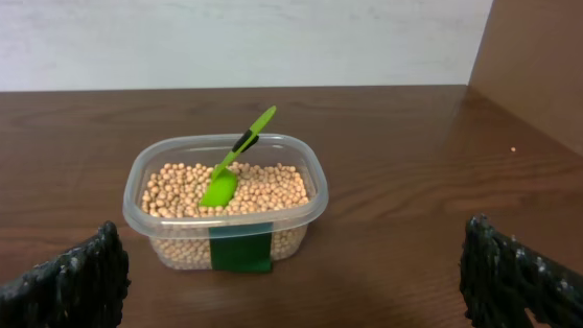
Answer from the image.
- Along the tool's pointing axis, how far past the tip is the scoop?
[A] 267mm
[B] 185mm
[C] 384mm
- B
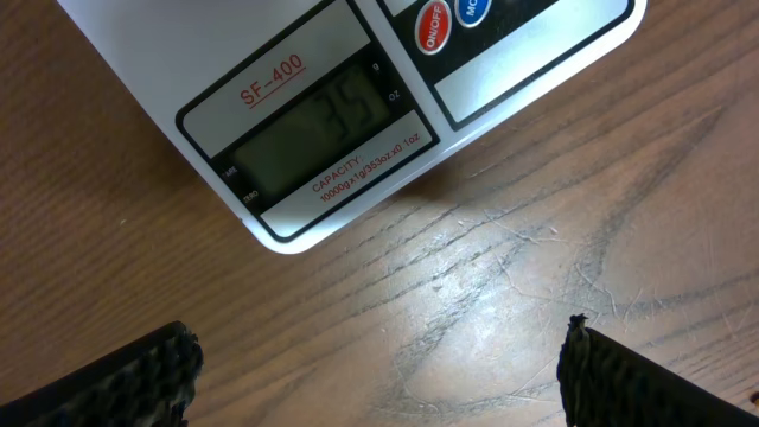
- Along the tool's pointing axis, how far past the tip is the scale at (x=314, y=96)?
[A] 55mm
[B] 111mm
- A
